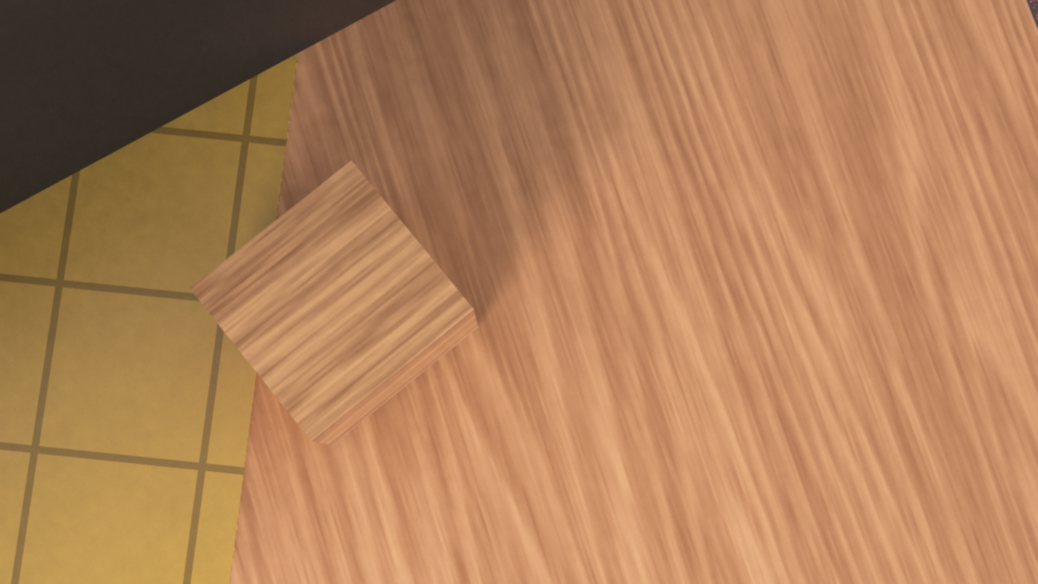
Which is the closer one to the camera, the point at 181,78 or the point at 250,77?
the point at 181,78

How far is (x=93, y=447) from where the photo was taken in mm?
367

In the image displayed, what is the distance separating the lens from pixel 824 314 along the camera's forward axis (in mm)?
373

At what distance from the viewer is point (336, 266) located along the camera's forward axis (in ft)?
1.10

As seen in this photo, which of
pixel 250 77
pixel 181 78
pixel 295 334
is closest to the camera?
pixel 295 334

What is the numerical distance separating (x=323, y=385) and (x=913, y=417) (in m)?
0.15

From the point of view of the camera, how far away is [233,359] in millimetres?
371

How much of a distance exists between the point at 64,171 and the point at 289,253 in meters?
0.08

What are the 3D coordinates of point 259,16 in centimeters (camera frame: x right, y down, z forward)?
(-6.4, -6.8, 34.6)

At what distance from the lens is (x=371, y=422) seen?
369 millimetres

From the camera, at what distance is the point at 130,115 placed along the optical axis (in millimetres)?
361

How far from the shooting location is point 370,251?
0.34 metres

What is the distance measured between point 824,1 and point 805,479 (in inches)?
5.14

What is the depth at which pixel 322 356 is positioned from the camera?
1.089ft

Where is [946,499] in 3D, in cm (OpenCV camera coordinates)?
(11.2, 5.4, 36.6)

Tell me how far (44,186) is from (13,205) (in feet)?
0.03

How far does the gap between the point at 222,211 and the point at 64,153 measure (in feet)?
0.14

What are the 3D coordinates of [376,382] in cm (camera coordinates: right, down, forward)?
(-3.4, 2.1, 33.1)

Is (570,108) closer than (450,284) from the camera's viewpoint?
No

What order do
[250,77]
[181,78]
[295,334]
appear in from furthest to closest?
[250,77] > [181,78] > [295,334]

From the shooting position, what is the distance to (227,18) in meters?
0.34

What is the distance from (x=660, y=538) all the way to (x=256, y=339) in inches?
4.60

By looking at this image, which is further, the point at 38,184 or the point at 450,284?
the point at 38,184
